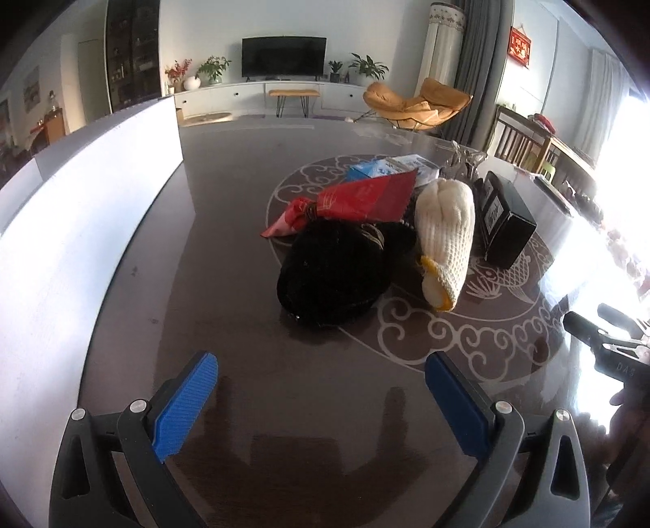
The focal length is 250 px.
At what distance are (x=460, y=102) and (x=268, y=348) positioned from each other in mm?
2324

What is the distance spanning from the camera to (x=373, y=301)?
132 mm

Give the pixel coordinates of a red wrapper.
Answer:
(358, 199)

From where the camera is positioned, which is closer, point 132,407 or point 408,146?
point 132,407

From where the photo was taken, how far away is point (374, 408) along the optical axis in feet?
0.364

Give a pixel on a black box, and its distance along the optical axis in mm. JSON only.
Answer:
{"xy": [508, 219], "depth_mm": 158}

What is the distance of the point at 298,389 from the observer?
116mm

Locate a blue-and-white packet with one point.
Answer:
(386, 169)

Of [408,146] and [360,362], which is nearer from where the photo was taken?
[360,362]

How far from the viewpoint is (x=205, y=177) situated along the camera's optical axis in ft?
0.812

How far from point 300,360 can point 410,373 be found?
0.200 ft

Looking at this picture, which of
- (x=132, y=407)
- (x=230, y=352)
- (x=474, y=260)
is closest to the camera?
(x=132, y=407)

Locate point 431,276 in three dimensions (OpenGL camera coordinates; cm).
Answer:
(6.8, 0.2, -14.0)

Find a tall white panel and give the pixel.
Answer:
[81,228]

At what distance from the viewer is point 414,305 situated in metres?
0.154

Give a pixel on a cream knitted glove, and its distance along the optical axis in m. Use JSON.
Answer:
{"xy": [447, 236], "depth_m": 0.144}

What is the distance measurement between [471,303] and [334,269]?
11.2cm

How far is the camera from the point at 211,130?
380mm

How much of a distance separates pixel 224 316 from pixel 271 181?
6.40 inches

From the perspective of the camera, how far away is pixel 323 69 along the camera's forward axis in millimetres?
1898

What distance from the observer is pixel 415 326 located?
0.144 m

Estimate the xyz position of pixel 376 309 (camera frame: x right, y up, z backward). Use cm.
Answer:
(3.5, -1.9, -15.0)
